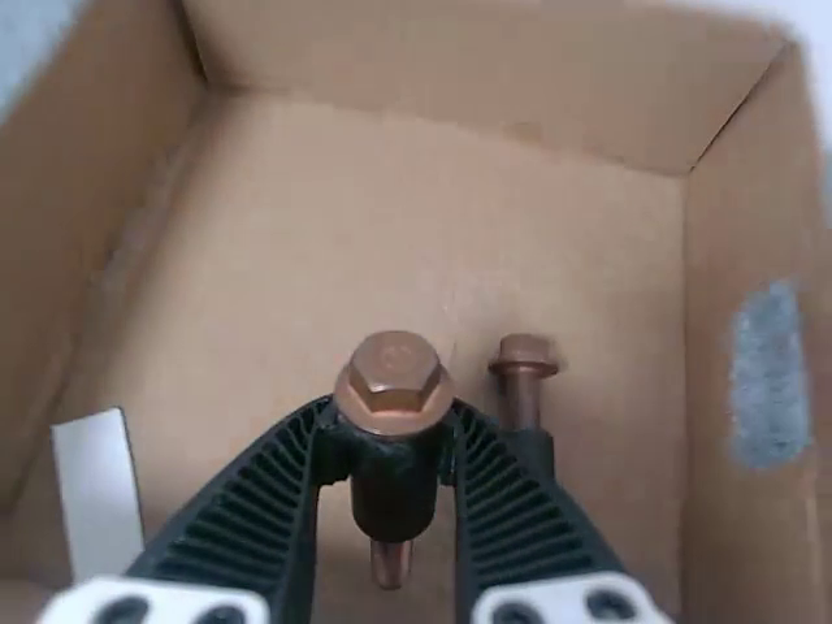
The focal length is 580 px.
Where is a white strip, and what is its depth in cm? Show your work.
Location: (92, 494)
Endpoints: (59, 500), (136, 488)
Span in the image = sqrt((136 - 59)^2 + (500 - 488)^2) = 78 px
Physical span ≈ 2.0 cm
Depth = focal length * physical span / span in the image = 580 * 2.0 / 78 = 14.9 cm
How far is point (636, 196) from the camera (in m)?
0.225
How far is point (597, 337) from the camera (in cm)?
20.0
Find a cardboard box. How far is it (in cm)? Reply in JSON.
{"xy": [428, 51], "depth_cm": 19.1}
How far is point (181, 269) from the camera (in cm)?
19.4
